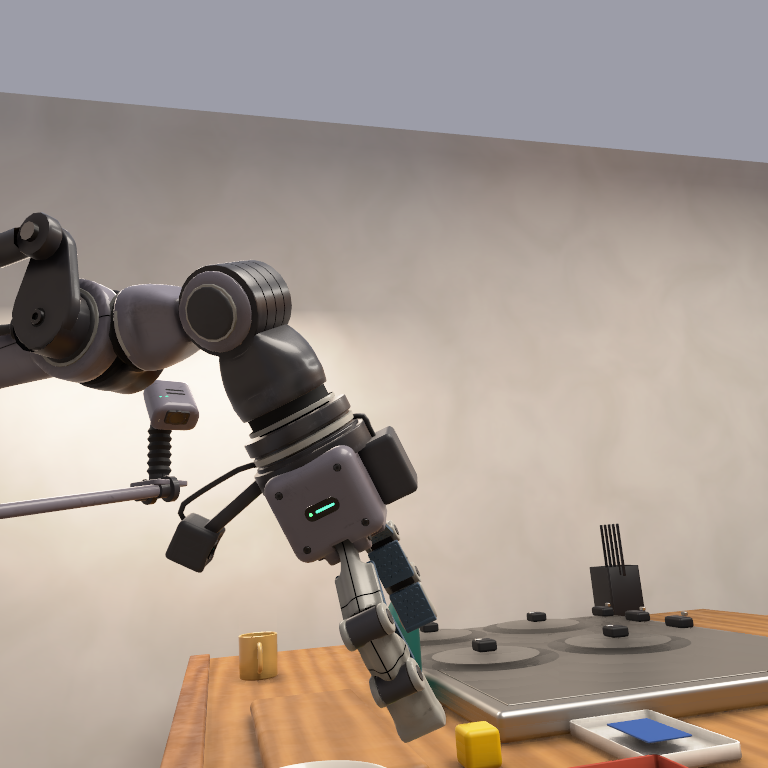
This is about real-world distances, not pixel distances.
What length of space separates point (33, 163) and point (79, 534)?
1378mm

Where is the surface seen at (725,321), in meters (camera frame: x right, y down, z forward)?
(1.565, -0.286, 3.069)

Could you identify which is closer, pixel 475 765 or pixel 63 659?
pixel 475 765

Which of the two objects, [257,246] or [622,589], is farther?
[257,246]

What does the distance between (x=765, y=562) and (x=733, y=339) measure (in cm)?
98.3

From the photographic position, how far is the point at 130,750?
2.10 meters

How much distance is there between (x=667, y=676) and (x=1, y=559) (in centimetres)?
198.5

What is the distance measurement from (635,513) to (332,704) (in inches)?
74.67

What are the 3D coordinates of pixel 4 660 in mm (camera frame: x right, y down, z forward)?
(-1180, 860, 2082)

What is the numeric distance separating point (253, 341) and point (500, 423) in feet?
7.84

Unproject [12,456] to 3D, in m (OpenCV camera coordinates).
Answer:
(-1.237, 0.241, 2.229)

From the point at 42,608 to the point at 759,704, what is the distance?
201.1 cm

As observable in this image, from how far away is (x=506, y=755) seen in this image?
93.2 cm

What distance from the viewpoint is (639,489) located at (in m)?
2.75

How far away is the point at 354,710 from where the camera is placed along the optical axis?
1.13 meters

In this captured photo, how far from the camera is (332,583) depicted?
2.37 m

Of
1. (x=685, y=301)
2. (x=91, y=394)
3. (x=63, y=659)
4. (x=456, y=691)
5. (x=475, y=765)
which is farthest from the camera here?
(x=685, y=301)

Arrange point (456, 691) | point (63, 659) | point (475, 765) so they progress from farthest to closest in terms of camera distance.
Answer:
point (63, 659), point (456, 691), point (475, 765)

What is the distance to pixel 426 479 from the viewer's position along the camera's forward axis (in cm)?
254.8

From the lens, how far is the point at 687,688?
1070 mm

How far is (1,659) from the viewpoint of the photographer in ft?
6.83

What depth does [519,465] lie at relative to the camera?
8.701 ft

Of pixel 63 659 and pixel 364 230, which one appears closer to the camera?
pixel 63 659
